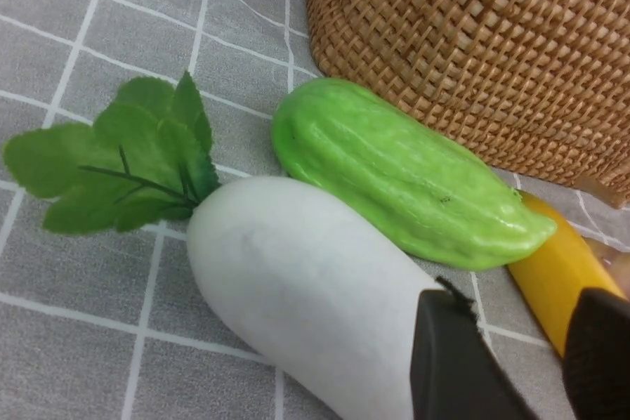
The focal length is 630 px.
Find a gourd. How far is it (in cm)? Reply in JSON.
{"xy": [352, 147], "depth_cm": 26.1}
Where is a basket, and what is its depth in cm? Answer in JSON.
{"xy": [511, 22], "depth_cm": 28.9}
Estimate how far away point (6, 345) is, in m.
0.184
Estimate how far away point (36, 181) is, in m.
0.203
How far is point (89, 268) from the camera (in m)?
0.211
